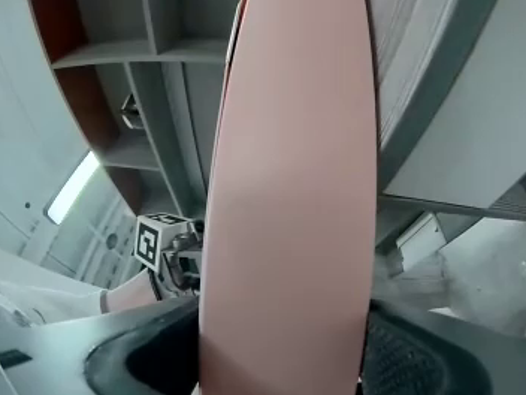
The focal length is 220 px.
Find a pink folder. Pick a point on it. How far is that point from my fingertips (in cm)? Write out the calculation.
Where the fingertips would meet: at (266, 294), depth ≈ 10.7 cm
Pink folder: at (290, 207), depth ≈ 7.2 cm
Forward = object depth − fingertip depth = 7.2 − 10.7 = -3.5 cm
Right of the fingertips ≈ 1.0 cm
Down from the fingertips ≈ -4.7 cm
Distance = √(forward² + right² + down²) = √((-3.5)² + 1.0² + (-4.7)²) = 5.9 cm
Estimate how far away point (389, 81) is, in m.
0.07
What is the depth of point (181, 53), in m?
0.36
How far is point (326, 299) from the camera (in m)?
0.07
